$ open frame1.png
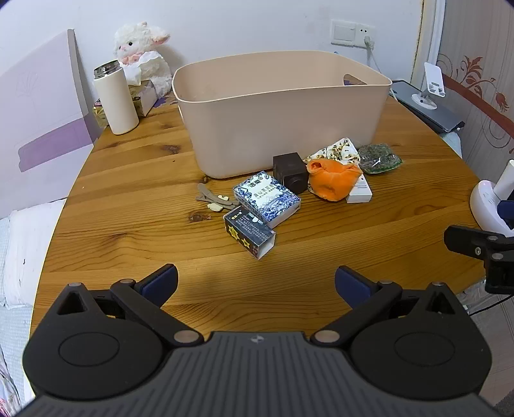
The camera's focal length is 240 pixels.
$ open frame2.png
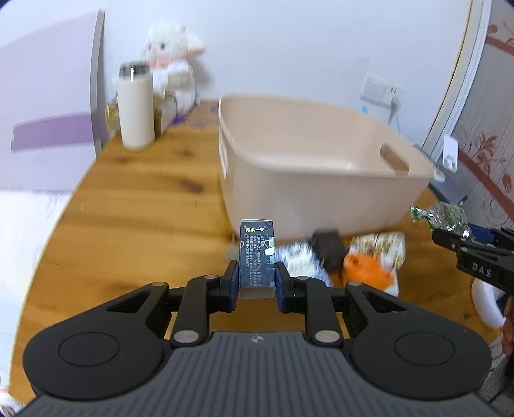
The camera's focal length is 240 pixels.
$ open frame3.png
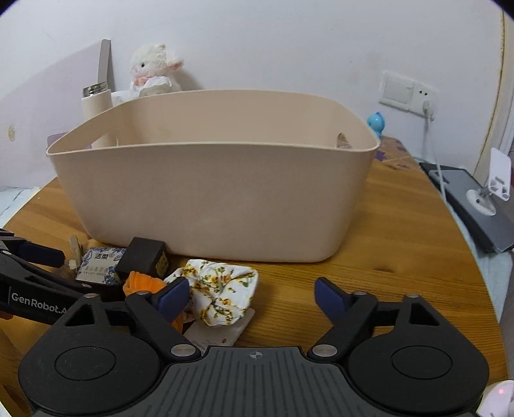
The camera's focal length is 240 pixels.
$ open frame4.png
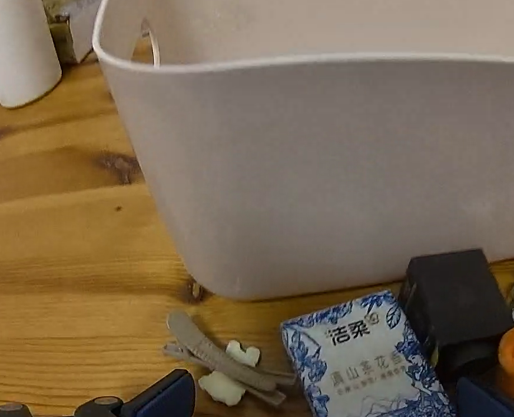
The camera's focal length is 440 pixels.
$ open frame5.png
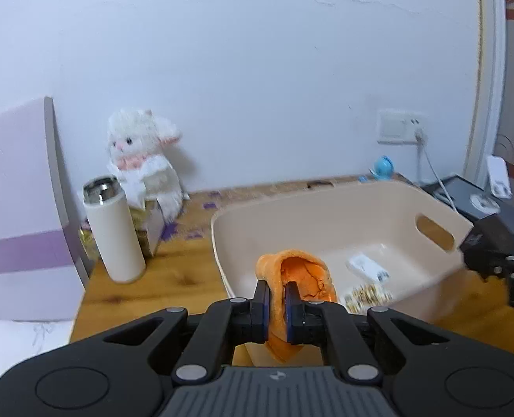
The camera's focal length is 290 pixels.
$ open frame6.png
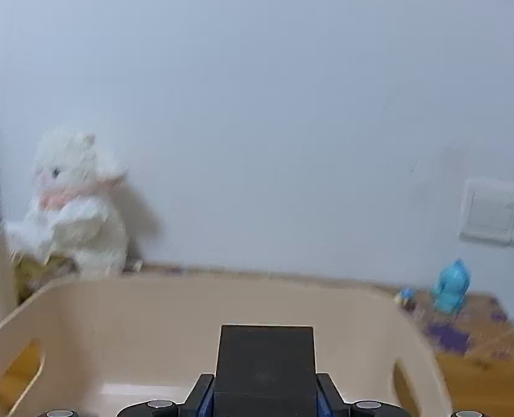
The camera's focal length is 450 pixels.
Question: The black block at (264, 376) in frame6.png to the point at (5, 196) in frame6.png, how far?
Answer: Looks like 0.783m.

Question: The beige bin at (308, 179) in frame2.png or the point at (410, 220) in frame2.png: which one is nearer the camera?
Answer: That would be the beige bin at (308, 179) in frame2.png.

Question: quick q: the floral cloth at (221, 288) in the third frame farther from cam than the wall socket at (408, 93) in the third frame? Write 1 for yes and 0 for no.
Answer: 0

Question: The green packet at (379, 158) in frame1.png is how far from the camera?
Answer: Maybe 0.296m.

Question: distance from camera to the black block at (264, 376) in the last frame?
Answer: Close to 0.127m.

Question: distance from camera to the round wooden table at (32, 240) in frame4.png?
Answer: Roughly 0.231m.

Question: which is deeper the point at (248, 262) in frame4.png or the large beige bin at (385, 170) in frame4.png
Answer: It would be the point at (248, 262) in frame4.png.

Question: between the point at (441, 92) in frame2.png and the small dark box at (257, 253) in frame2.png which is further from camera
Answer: The point at (441, 92) in frame2.png lies farther out.

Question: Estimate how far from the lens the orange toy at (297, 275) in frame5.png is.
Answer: I'd estimate 0.150m.

